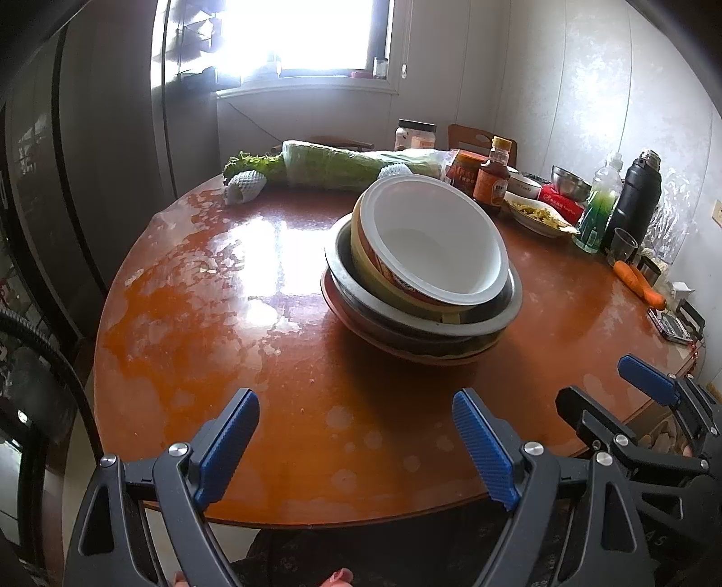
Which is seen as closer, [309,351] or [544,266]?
[309,351]

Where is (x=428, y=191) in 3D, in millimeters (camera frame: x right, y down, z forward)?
(53, -94, 192)

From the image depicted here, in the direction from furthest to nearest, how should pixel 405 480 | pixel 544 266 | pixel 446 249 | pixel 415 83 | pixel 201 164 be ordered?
pixel 415 83, pixel 201 164, pixel 544 266, pixel 446 249, pixel 405 480

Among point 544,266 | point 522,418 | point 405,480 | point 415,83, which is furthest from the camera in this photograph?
point 415,83

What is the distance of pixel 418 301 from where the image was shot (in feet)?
0.497

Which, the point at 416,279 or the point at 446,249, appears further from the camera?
the point at 446,249

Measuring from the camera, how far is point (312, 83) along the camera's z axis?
0.987 meters

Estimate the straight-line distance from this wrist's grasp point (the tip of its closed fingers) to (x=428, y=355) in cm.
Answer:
6.2

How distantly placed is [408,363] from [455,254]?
0.305 ft

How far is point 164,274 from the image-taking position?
0.848 feet

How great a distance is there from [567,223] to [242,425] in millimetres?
649

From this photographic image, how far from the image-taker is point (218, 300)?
23.5 cm

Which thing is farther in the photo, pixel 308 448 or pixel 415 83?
pixel 415 83

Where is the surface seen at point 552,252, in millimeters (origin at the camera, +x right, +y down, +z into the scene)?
(338, -109, 387)

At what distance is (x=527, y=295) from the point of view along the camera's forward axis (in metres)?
0.284

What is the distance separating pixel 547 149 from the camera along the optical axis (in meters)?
0.905

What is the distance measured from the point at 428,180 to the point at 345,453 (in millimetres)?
199

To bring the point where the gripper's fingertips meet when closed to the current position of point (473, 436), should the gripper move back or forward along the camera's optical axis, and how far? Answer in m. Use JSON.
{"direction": "back", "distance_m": 0.040}

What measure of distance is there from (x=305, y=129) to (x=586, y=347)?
1.439m

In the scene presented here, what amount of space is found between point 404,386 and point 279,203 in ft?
1.160

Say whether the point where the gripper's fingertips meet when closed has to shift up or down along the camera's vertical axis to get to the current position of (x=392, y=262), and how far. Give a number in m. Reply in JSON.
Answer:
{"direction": "up", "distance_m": 0.064}

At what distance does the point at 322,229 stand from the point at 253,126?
120.4 centimetres

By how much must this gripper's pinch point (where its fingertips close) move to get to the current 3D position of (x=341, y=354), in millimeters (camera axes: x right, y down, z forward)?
(-12, -6, 74)

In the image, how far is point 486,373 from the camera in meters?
0.201

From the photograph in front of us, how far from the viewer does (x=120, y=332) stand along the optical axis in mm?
193

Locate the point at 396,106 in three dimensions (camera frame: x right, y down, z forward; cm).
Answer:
(19.6, -108.4, 113.0)

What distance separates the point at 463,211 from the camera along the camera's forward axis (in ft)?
0.638
